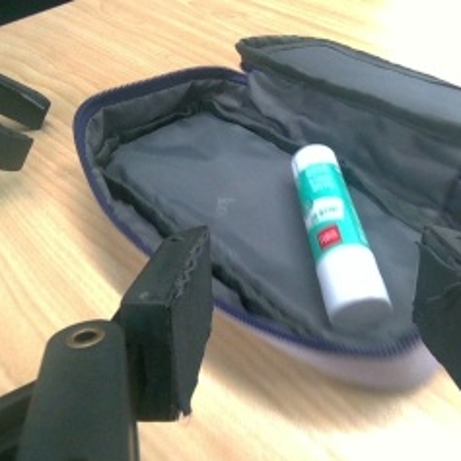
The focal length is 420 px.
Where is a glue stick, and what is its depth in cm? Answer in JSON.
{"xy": [353, 286], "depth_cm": 16.7}
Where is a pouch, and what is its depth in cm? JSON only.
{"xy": [189, 137], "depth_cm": 26.5}
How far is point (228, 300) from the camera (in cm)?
19.2
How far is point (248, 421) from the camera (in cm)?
16.3
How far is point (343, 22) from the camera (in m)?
0.39
